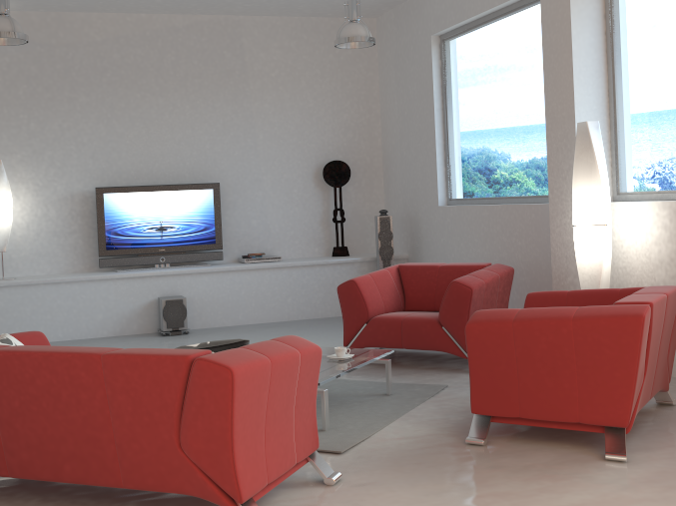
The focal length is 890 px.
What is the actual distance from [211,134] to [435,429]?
590 cm

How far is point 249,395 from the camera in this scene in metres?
3.50

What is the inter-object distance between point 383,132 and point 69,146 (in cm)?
368

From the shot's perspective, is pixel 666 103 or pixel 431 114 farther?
pixel 431 114

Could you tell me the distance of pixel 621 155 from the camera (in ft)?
22.0

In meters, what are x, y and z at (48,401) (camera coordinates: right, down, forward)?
(-1.21, 0.62, 3.70)

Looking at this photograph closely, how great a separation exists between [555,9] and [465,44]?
2.12 m

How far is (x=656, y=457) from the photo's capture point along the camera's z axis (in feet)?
14.3

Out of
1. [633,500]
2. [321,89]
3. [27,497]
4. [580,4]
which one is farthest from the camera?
[321,89]

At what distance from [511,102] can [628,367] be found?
4.24 m

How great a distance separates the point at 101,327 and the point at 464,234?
12.6 ft

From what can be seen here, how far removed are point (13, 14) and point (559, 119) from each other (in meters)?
5.94

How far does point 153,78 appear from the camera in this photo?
9812mm

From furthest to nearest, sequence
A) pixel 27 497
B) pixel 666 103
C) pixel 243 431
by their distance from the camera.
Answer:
pixel 666 103, pixel 27 497, pixel 243 431

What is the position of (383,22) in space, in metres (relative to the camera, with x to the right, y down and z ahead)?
(0.55, -2.74, 10.44)

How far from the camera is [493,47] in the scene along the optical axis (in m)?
8.34

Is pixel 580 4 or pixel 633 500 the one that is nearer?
pixel 633 500

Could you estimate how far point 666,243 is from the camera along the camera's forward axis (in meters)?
6.11

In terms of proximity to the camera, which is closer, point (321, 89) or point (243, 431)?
point (243, 431)

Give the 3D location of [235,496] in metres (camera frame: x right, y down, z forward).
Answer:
(-0.40, 0.95, 3.49)

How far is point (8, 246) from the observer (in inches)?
369

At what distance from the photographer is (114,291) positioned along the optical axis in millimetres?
9192

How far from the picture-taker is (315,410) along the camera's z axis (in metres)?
4.21
